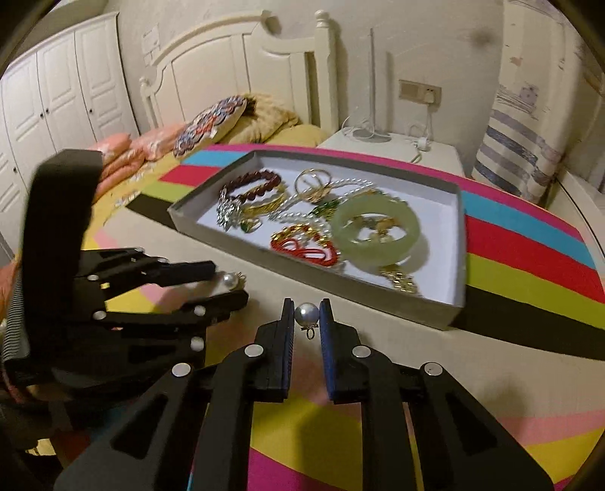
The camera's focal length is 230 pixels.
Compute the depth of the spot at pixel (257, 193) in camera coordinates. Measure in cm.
around 26.1 centimetres

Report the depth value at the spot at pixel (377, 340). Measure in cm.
around 14.4 centimetres

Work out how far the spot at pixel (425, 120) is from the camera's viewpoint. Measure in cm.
around 75.2 centimetres

